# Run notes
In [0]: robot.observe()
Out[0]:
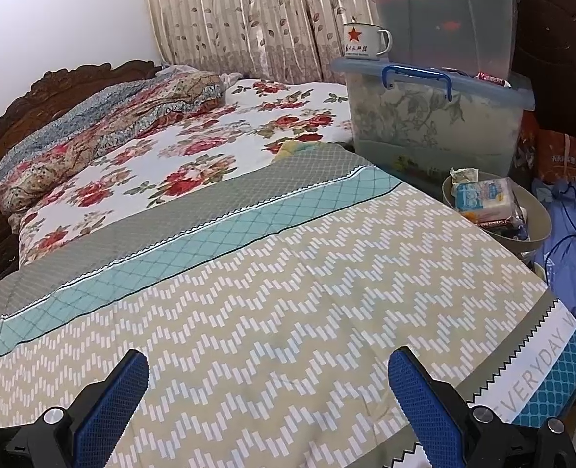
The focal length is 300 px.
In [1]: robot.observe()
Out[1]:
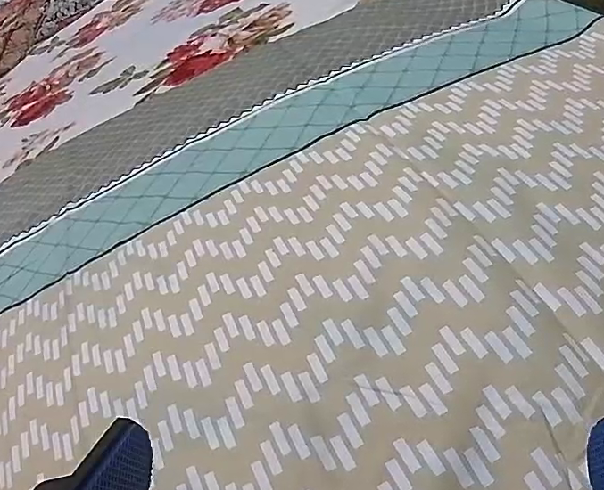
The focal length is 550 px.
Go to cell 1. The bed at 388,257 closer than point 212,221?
yep

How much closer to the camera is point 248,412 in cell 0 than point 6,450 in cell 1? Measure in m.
0.050 metres

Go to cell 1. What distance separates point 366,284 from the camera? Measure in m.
0.263 metres

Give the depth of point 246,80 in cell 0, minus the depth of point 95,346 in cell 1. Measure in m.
1.343 metres

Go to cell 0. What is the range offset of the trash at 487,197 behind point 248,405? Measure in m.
0.193 metres

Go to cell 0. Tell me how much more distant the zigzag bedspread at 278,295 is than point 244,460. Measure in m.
0.133 metres

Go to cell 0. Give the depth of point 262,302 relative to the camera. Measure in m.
0.302 metres

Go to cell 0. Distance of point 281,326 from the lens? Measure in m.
0.275 metres

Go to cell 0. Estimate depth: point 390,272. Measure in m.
0.317 metres

